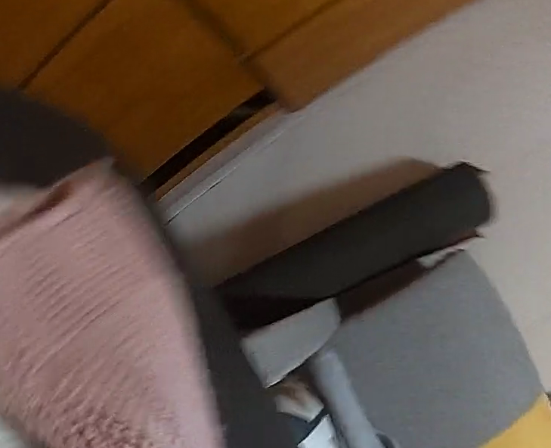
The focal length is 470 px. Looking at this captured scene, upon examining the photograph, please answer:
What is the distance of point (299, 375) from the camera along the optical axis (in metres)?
0.774

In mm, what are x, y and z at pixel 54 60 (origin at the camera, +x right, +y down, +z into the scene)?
(-289, -250, 581)

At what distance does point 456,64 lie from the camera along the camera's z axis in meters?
1.186

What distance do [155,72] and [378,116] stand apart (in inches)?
26.82

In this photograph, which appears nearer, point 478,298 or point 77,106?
point 77,106

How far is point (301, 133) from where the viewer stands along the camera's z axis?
4.227 feet

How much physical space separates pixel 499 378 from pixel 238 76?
810 mm

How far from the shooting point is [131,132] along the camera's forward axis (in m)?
0.838

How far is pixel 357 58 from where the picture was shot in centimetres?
116.9

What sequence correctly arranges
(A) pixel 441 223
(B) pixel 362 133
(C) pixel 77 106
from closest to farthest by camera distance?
(C) pixel 77 106, (A) pixel 441 223, (B) pixel 362 133

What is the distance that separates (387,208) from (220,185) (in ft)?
1.637

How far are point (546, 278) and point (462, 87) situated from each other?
1.756ft

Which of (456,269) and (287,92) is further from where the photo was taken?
(287,92)

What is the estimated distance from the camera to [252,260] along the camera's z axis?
4.233ft

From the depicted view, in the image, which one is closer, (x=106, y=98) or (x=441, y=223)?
(x=106, y=98)

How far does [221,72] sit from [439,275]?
594 mm

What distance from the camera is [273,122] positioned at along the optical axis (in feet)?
4.239

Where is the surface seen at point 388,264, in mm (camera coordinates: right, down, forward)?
(249, 78, 1003)

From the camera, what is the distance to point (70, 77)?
62.7cm

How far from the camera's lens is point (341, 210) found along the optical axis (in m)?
1.240

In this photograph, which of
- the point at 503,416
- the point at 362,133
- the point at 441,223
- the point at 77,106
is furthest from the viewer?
the point at 362,133

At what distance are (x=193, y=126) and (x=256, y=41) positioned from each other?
0.232 metres

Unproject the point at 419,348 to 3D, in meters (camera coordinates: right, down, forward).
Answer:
(0.304, 0.236, 0.906)
